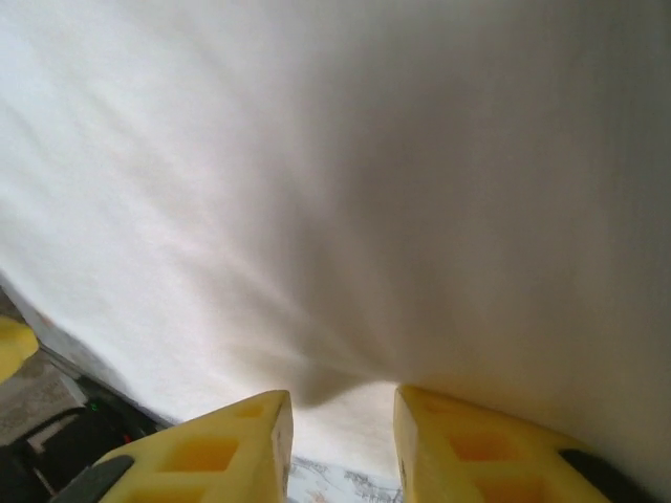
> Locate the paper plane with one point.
Not in the image.
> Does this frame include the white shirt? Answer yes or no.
Yes.
